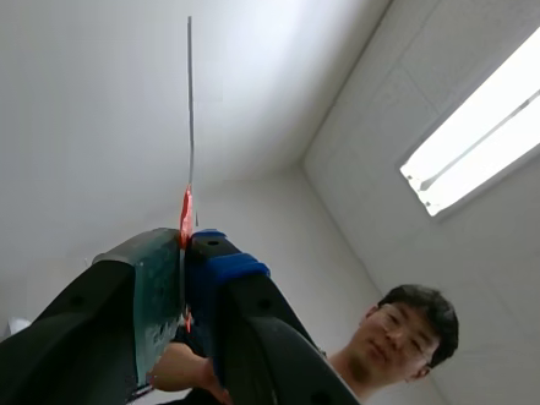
- In this image, is the surface at (441,181) over 10 ft away from the camera? (yes/no)
- No.
- Depth estimate for the surface at (492,67), please. Reply in plain English.
- The range from the camera to the surface at (492,67) is 5.1 ft.
- How far are the surface at (185,12) and the surface at (211,207) from each other? Reply in plain English.
- distance from the surface at (185,12) to the surface at (211,207) is roughly 4.8 ft
- how far past the surface at (185,12) is the surface at (17,252), depth-wise
Reply in plain English.
- How much farther the surface at (17,252) is than the surface at (185,12) from the camera: 2.4 ft.
- Could you estimate how far the surface at (476,196) is from the camera? Reply in plain English.
- Along the camera's viewing axis, the surface at (476,196) is 6.0 ft out.
- What depth does the camera see the surface at (298,174) at? Reply in plain English.
- Looking through the camera, the surface at (298,174) is about 9.4 ft away.
